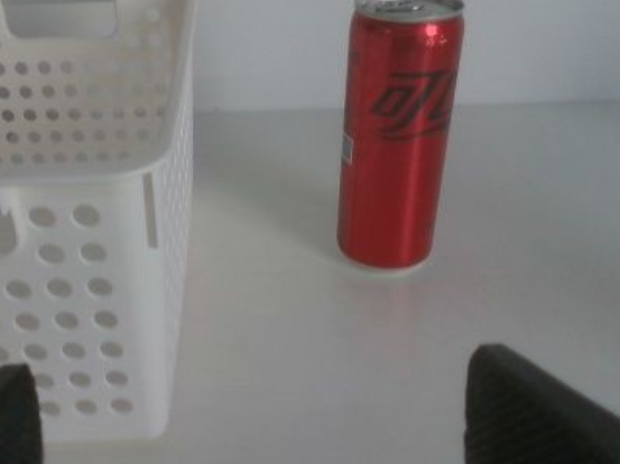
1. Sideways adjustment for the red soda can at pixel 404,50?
7.4 centimetres right.
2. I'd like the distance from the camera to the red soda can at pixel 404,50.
About 32.7 centimetres.
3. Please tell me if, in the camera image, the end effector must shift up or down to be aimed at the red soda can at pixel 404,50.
Up.
